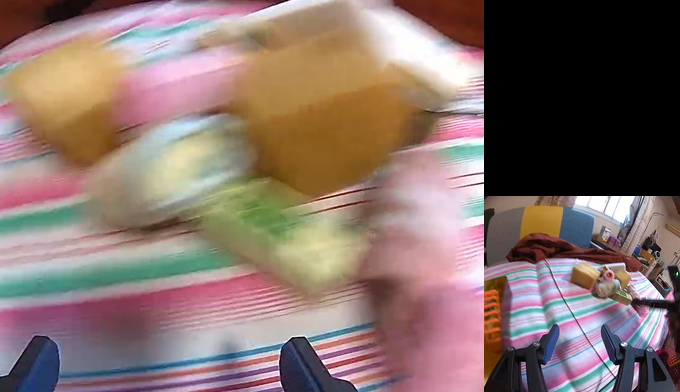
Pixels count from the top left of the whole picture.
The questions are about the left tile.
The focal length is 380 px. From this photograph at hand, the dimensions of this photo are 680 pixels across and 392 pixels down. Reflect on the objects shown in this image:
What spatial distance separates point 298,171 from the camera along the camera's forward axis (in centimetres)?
19.4

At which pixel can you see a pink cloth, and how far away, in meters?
(434, 271), 0.163 meters

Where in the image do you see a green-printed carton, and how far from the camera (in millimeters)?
(281, 233), 173 millimeters

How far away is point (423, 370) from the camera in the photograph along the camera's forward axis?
14.0 centimetres

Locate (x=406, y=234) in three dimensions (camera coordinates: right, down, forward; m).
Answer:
(0.081, 0.017, 0.172)

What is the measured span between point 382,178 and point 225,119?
9.1cm

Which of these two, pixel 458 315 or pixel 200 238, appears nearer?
pixel 458 315

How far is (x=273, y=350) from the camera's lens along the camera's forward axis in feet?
0.549

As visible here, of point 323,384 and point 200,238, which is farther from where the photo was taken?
point 200,238

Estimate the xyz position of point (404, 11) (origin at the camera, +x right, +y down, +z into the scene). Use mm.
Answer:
(169, -184, 321)

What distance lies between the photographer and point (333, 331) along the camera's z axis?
17.1 cm

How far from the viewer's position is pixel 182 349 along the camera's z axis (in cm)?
16.6

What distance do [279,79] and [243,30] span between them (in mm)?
72

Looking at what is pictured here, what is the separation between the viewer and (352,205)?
0.700 feet

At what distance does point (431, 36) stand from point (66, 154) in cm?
34.5

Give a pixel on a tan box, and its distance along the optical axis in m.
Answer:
(324,116), 0.172 m

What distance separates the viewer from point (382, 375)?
15.7 cm

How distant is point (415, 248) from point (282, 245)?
6.6 centimetres

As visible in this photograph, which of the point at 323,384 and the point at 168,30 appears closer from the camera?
the point at 323,384

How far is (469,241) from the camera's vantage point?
210 mm
